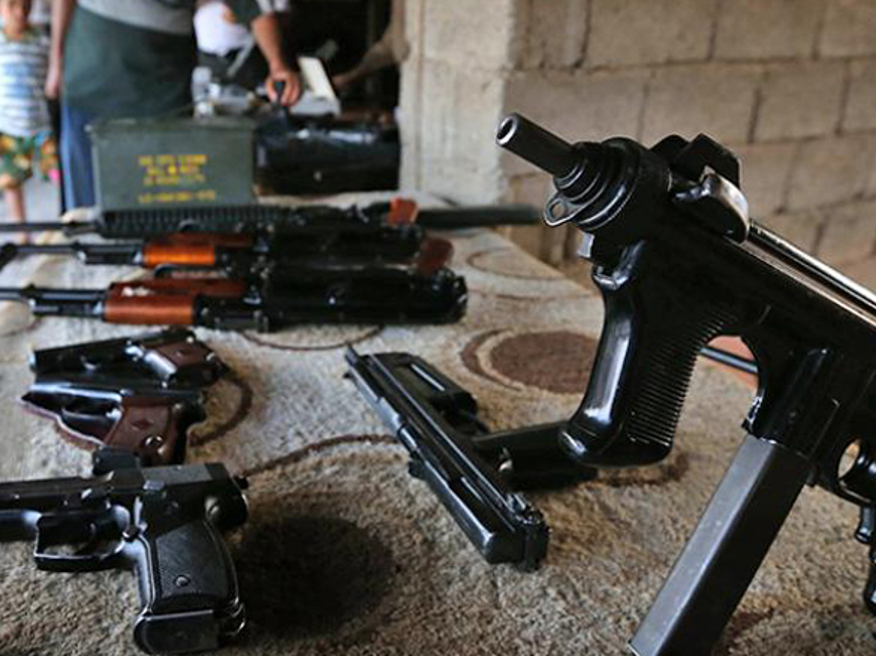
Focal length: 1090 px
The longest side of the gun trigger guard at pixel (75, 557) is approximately 0.06 meters.
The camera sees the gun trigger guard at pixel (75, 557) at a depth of 0.74 meters.
